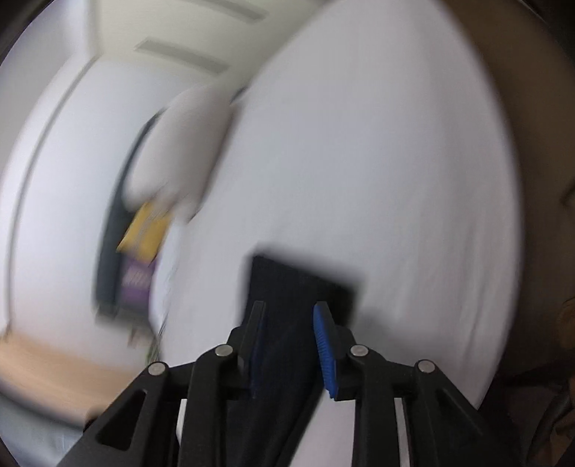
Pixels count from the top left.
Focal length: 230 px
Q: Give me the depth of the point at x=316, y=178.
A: 26.6 cm
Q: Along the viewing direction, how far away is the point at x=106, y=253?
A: 144.3 cm
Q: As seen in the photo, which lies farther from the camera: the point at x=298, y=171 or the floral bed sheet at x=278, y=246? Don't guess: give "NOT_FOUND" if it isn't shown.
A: NOT_FOUND
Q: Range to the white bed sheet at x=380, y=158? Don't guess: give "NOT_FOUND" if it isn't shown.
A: 19.1 cm
